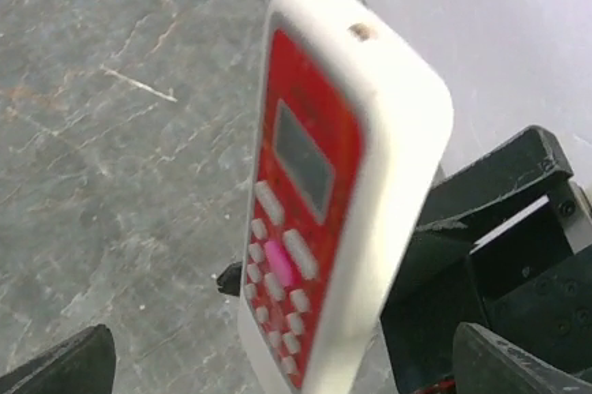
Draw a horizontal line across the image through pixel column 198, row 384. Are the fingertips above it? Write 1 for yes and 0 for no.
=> 1
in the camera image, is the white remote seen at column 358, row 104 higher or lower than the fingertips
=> higher
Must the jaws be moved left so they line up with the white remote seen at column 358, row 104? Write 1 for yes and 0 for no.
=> 0
